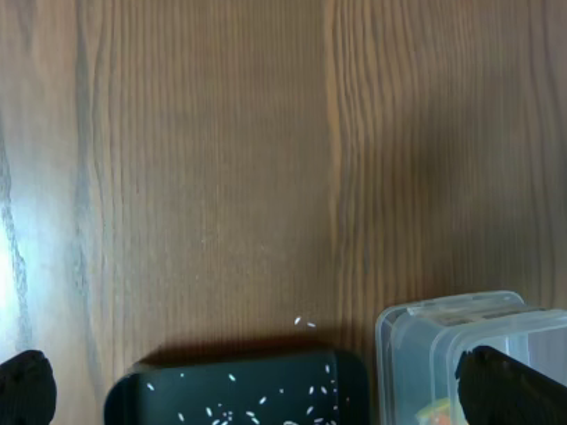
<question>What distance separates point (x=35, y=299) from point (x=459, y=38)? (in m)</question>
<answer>0.41 meters</answer>
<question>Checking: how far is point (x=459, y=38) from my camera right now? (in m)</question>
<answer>0.41 meters</answer>
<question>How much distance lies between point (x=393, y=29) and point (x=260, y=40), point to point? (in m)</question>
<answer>0.12 meters</answer>
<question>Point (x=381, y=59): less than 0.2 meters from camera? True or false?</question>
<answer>false</answer>
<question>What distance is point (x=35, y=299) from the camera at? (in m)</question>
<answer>0.31 meters</answer>
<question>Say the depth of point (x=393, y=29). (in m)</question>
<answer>0.39 meters</answer>
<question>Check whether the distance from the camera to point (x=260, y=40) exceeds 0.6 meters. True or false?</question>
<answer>false</answer>
